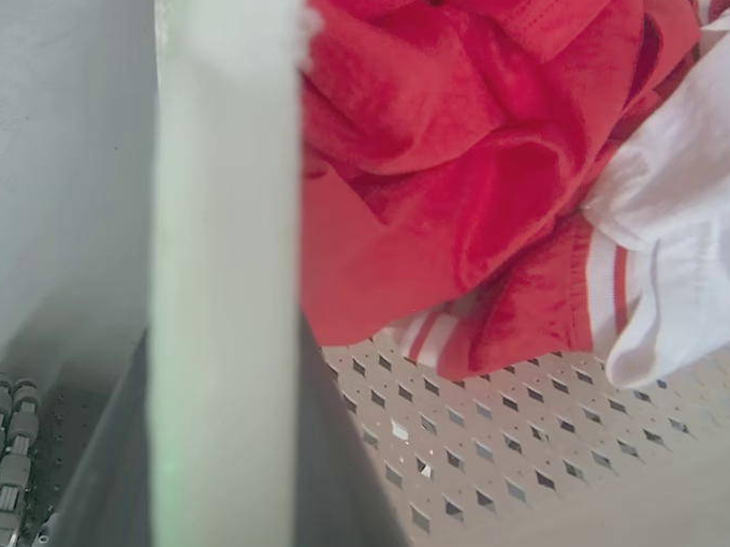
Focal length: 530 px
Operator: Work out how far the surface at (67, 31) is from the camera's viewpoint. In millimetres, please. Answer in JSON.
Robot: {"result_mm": 354}
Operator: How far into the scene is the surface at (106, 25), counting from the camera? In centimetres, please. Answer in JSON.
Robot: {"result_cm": 36.4}
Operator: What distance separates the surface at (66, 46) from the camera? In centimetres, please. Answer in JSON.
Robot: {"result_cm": 35.7}
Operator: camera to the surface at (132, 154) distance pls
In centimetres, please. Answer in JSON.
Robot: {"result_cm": 40.7}
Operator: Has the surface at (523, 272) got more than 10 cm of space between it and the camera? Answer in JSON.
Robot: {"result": true}
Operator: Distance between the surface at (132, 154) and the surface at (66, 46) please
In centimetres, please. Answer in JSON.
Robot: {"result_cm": 9.9}
